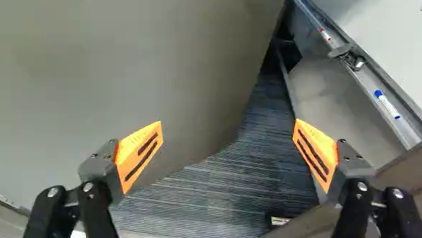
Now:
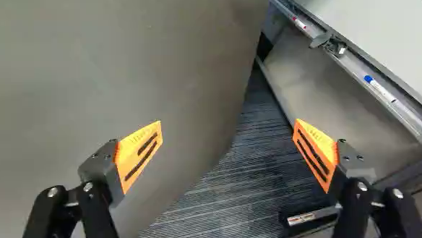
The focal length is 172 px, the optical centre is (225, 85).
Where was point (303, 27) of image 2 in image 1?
[328, 38]
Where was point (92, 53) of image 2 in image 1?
[133, 6]
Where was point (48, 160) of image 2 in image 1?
[89, 76]
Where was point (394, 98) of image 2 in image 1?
[398, 115]
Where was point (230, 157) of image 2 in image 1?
[231, 149]
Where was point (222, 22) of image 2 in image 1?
[235, 9]
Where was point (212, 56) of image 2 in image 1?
[223, 37]
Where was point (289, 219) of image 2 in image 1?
[273, 219]
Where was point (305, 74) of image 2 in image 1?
[325, 88]
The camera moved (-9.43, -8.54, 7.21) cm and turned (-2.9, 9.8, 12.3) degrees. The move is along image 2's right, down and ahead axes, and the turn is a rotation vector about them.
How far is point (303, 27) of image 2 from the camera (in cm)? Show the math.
Same point in image 1: (328, 38)
Lens distortion: small
With the camera's turn undone = (328, 38) rotated by (2.9, -9.8, -12.3) degrees = (281, 16)
Parallax in x = 281 - 303 = -22 px
Pixels from centre = 281 - 225 = 56 px
Depth = (focal length · move right - pixels from centre · move ahead) / parallax = (172 · (-9.43) - 56 · 7.21) / (-22) = (-1621.96 - 403.76) / (-22) = -2025.72 / (-22) = 92.1 cm
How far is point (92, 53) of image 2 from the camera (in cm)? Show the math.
Same point in image 1: (133, 6)
Lens distortion: small
With the camera's turn undone = (133, 6) rotated by (2.9, -9.8, -12.3) degrees = (69, 13)
Parallax in y = 13 - 53 = -40 px
Pixels from centre = 13 - 85 = -72 px
Depth = (focal length · move down - pixels from centre · move ahead) / parallax = (172 · (-8.54) - (-72) · 7.21) / (-40) = (-1468.88 - (-519.12)) / (-40) = -949.76 / (-40) = 23.7 cm
